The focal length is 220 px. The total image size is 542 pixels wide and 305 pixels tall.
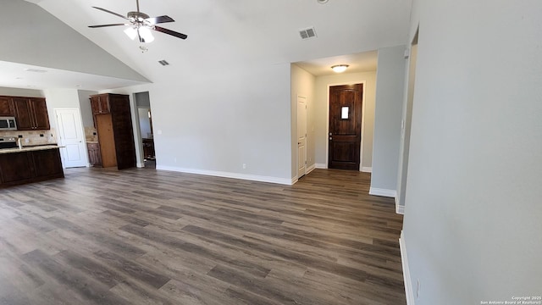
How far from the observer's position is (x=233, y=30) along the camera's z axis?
13.6 feet

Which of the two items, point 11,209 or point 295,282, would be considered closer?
point 295,282

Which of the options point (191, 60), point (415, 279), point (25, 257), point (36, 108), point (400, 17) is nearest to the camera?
point (415, 279)

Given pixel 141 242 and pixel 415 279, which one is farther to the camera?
pixel 141 242

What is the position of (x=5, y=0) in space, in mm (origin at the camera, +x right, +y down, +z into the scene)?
(-4913, -2813, 4039)

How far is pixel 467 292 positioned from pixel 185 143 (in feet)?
22.1

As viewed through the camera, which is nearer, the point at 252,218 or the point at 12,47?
the point at 252,218

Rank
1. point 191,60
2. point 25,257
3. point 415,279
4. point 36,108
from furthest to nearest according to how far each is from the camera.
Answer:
point 36,108, point 191,60, point 25,257, point 415,279

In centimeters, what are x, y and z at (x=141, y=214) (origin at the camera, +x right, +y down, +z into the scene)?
(-220, 105, 369)

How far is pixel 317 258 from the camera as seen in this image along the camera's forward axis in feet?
7.98

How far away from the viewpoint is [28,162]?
5801 mm

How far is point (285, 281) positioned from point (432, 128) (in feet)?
5.93

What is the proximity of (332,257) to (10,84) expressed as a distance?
944 cm

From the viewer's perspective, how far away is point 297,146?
5402 millimetres

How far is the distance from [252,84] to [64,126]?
23.7 feet

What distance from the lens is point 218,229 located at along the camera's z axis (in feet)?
10.3

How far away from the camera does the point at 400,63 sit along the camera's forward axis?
3877 mm

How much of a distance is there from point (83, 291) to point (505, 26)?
3.25 m

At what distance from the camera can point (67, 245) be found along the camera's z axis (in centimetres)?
282

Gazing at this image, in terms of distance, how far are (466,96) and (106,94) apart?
8777 mm

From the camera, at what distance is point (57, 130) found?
24.8 feet

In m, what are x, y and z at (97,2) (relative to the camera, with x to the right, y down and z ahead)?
(-3.21, -2.77, 4.04)

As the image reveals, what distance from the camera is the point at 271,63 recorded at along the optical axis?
4895 mm
